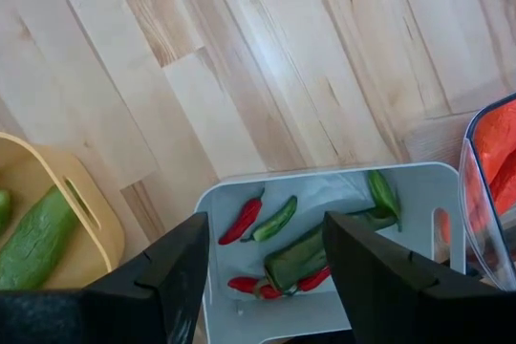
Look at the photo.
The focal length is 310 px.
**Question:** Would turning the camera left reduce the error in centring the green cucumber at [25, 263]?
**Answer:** yes

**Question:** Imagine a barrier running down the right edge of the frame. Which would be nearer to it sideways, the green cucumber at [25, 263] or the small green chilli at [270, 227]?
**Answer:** the small green chilli

